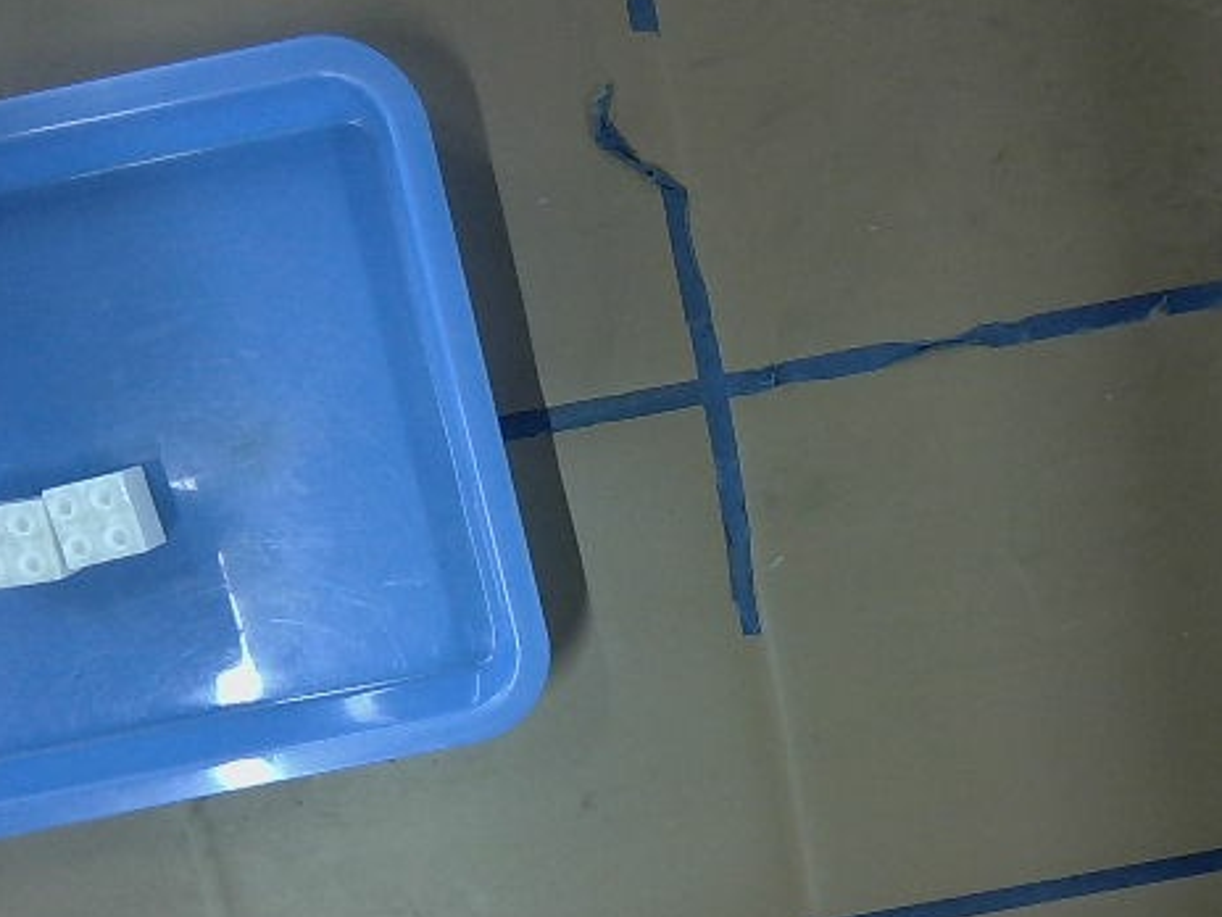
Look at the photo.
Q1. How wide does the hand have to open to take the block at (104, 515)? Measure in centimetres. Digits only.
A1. 3.8

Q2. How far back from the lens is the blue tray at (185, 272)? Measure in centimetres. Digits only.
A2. 46.8

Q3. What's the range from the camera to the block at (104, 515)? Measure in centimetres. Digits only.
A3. 46.8

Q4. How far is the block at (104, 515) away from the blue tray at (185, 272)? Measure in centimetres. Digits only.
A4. 9.8

